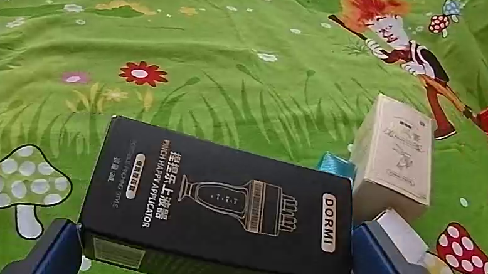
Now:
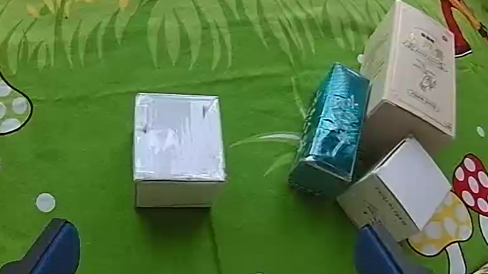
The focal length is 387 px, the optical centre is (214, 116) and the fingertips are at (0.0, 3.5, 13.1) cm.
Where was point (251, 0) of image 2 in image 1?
[255, 102]
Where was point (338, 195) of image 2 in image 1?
[329, 261]
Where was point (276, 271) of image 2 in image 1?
out of view
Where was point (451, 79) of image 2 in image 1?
[427, 158]
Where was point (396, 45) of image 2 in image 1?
[376, 133]
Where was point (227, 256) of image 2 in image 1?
out of view
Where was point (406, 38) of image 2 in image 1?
[386, 127]
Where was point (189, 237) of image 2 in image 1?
out of view
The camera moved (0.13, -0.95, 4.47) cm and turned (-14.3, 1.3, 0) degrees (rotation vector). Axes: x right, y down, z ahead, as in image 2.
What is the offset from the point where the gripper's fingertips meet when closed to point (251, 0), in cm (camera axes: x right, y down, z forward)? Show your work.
Same point in image 1: (255, 102)
Lens distortion: small
With the camera's turn undone = (255, 102) rotated by (14.3, -1.3, 0) degrees = (248, 2)
Disparity in x = 248 - 251 = -3 px, too small to triangulate
Estimated depth ~ 27.1 cm
Right of the camera ~ 2.7 cm
Down from the camera ~ -8.4 cm
Offset = (right, down, depth) - fingertips = (2.7, -8.4, 27.1) - (0.0, 3.5, 13.1) = (2.7, -11.9, 14.0) cm
If I closed now, would that point be between the fingertips? no
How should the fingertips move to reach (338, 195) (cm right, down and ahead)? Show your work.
Same point in image 1: (329, 261)
Lens distortion: too large to triangulate
Estimated depth ~ 20.3 cm
Right of the camera ~ 6.8 cm
Down from the camera ~ 4.4 cm
Offset = (right, down, depth) - fingertips = (6.8, 4.4, 20.3) - (0.0, 3.5, 13.1) = (6.8, 0.9, 7.2) cm
If I closed now, would that point be between the fingertips? no
